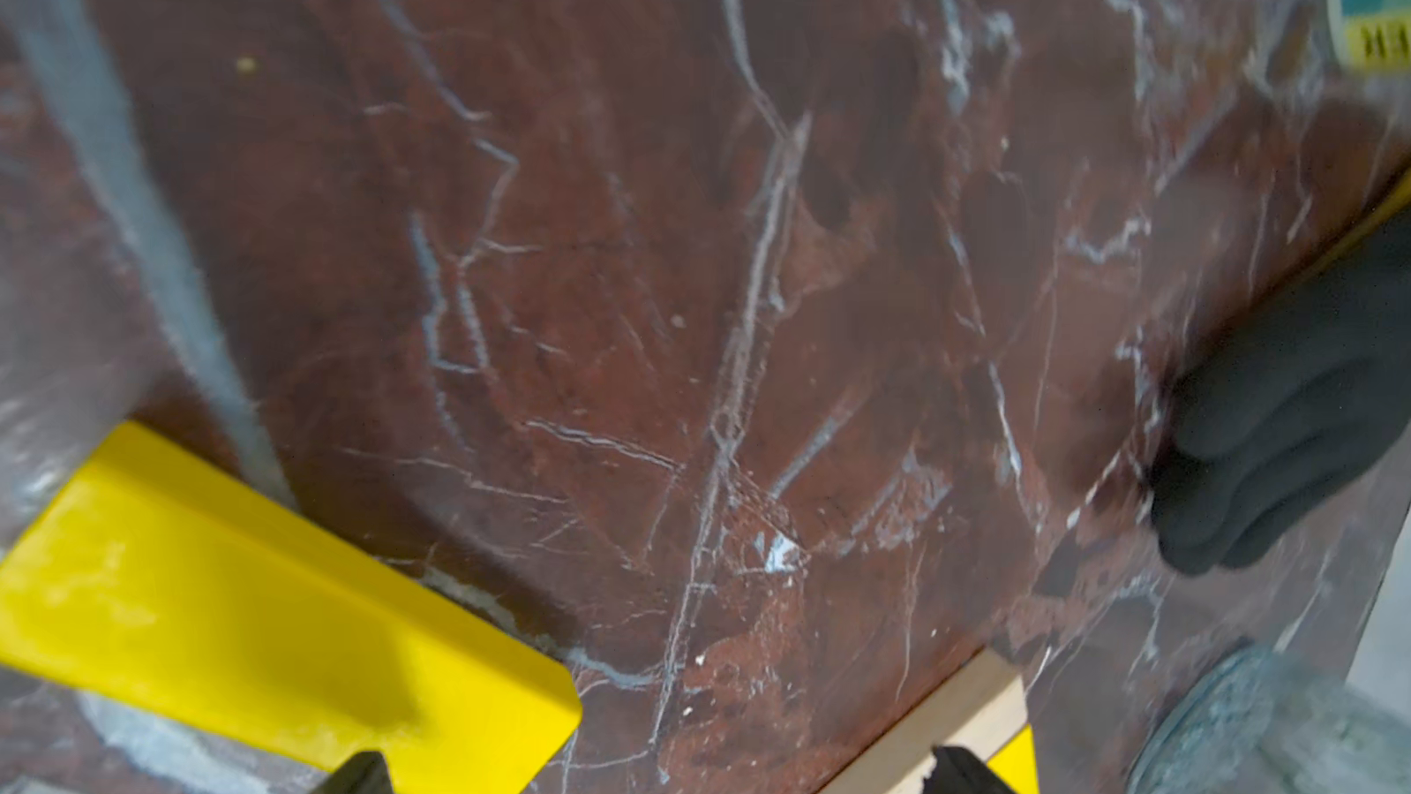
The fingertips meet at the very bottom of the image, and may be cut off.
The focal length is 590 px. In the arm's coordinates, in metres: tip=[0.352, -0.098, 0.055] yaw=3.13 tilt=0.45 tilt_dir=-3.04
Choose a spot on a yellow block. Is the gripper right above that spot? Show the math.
Yellow block: pixel (170, 595)
Spot straight below the gripper: (575, 612)
Offset right in the image ≈ -0.060 m
Offset up in the image ≈ 0.034 m
Image right, in the arm's axes = (cos(yaw), sin(yaw)) = (cos(3.13), sin(3.13)) = (-1.000, 0.012)
Image up, in the arm's axes = (-sin(yaw), cos(yaw)) = (-0.012, -1.000)
Move = offset right · image right + offset up · image up = -0.060 · (-1.000, 0.012) + 0.034 · (-0.012, -1.000) = (0.060, -0.035) m
Target = tip + move = (0.352, -0.098) + (0.060, -0.035) = (0.412, -0.133) m
Length of the move = √(0.060² + (-0.035)²) = 0.069 m
Lined up (within 0.02 m)? 0.069 ≥ 0.02, so no
